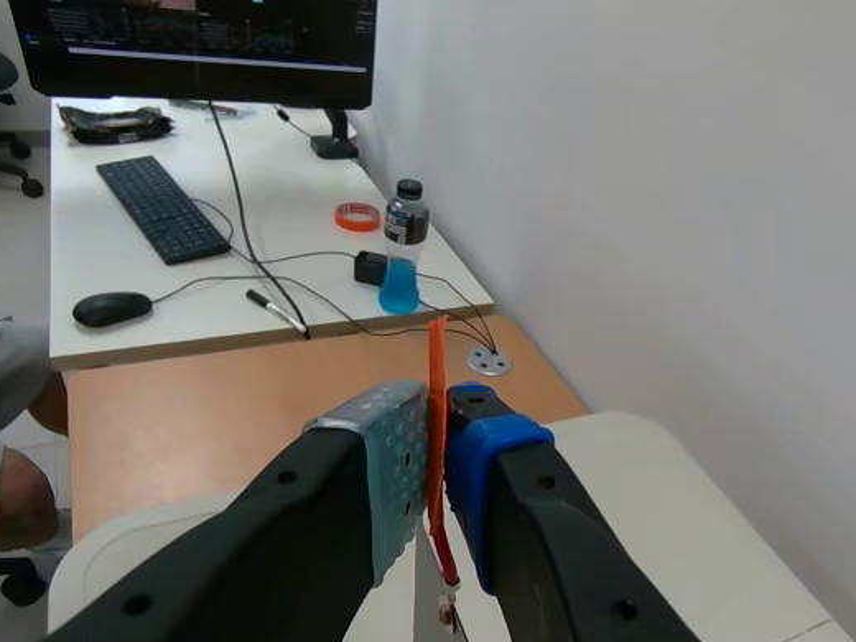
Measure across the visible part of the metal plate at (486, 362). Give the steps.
Actual span ~ 7.2 cm
Edges: (467, 357), (511, 365)
Apparent span = sqrt((511 - 467)**2 + (365 - 357)**2) = 45 px
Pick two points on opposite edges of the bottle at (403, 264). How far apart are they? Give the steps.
Actual span ~ 22.3 cm
Edges: (400, 314), (409, 181)
Apparent span = sqrt((409 - 400)**2 + (314 - 181)**2) = 133 px
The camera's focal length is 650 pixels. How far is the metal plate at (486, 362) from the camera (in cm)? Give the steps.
Distance = focal length * actual span / apparent span = 650 * 7.2 / 45 = 104.0 cm
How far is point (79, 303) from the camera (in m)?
0.919
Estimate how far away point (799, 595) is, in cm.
53.3
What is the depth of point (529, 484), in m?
0.091
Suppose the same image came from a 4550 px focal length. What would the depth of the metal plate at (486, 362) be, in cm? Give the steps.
Distance = focal length * actual span / apparent span = 4550 * 7.2 / 45 = 728.0 cm
